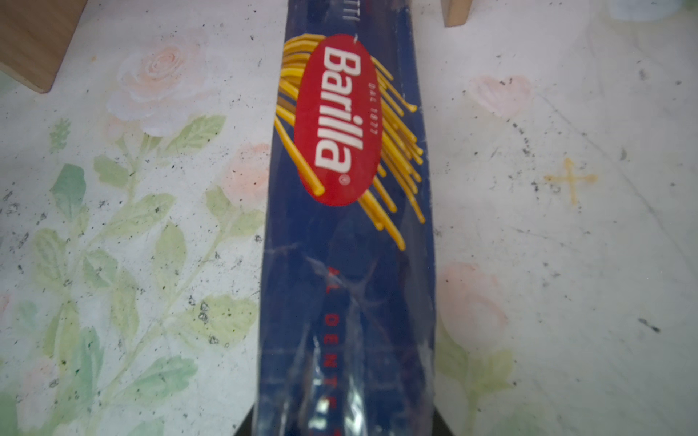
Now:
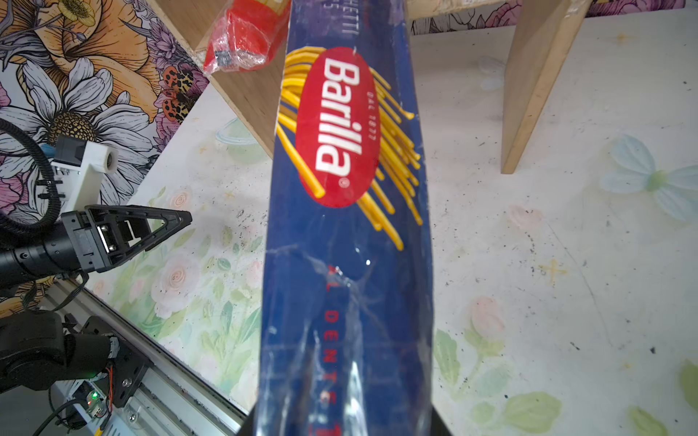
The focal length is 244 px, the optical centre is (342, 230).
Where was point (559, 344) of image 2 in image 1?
[619, 328]
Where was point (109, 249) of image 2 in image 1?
moved
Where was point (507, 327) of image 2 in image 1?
[513, 317]
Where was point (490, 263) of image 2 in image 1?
[455, 192]
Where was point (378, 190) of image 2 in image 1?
moved
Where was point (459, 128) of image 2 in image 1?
out of view
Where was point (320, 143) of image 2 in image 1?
moved
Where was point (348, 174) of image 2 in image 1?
moved
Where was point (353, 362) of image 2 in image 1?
moved
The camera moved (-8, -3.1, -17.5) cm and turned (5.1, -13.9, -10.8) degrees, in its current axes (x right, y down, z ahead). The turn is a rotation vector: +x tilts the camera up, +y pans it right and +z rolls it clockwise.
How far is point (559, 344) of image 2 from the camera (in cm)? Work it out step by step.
Match in image 1: (619, 328)
Lens distortion: small, but non-square pixels can throw off triangulation
Estimated depth ~ 25.2 cm
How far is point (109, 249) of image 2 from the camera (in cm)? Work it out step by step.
Match in image 1: it moved, so can't triangulate
Estimated depth ~ 26.3 cm
